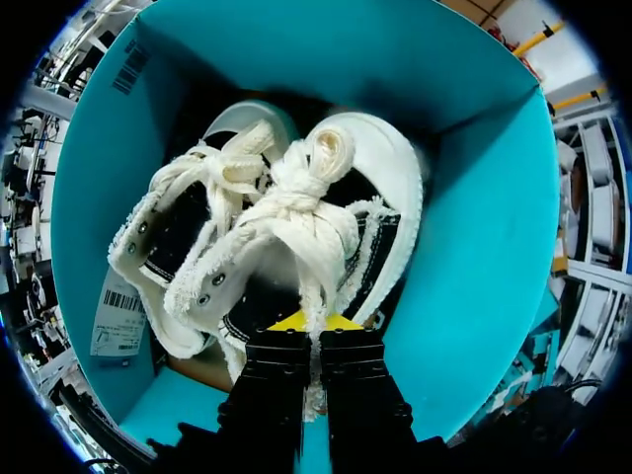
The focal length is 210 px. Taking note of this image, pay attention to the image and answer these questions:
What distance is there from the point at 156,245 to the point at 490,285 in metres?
0.220

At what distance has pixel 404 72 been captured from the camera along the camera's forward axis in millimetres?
108

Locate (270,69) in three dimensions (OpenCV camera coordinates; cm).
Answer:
(-4.2, -14.5, 13.9)

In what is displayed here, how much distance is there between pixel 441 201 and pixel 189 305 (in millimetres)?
197

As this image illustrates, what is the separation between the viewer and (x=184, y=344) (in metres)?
0.162

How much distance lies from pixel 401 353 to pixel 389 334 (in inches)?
1.06

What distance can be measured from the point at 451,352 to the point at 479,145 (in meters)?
0.150

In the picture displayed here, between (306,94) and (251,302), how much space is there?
19.0 centimetres

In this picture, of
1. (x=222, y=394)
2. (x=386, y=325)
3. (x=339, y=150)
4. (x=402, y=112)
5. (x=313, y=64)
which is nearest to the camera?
(x=339, y=150)

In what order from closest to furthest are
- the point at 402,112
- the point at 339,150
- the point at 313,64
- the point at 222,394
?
the point at 339,150
the point at 313,64
the point at 402,112
the point at 222,394

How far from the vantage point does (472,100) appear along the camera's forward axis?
101mm

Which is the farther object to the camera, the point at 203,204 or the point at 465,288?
the point at 203,204

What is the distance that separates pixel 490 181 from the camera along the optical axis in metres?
0.102

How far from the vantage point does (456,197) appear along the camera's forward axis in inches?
5.37

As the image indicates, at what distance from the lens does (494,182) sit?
0.099 metres

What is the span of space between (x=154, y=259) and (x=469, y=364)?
21.5 cm

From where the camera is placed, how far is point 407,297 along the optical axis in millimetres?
168

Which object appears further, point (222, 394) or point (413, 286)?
point (222, 394)

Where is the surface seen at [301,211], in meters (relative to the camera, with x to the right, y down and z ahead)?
(-0.007, -0.011, 0.099)

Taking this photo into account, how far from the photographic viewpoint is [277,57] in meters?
0.121

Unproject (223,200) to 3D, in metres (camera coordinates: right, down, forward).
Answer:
(-0.057, -0.020, 0.117)

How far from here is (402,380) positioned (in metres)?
0.131

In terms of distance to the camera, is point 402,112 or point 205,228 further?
point 402,112
